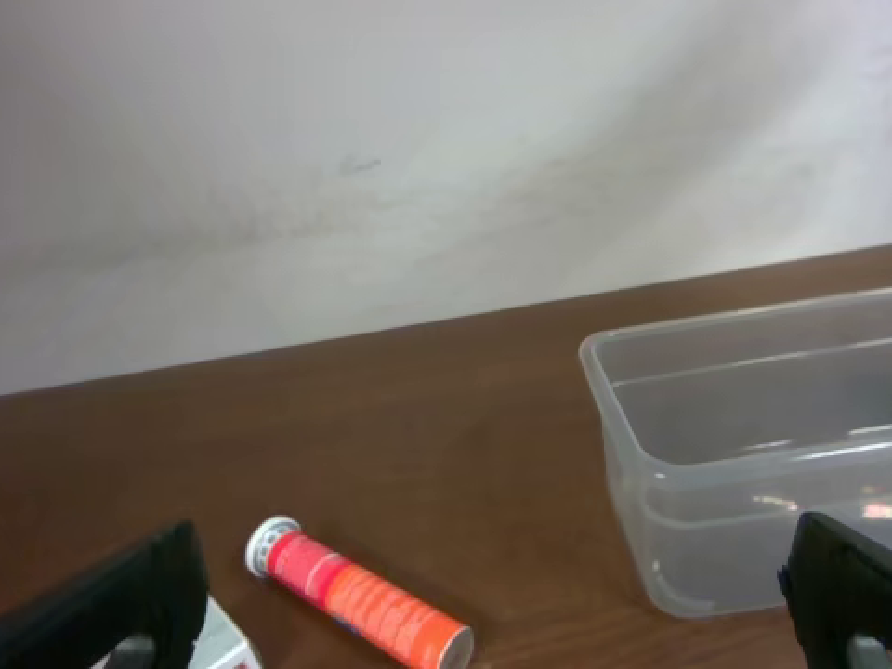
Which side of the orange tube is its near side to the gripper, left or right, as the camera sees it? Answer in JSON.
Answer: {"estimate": "right"}
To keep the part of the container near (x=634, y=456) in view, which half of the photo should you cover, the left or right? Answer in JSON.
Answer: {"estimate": "left"}
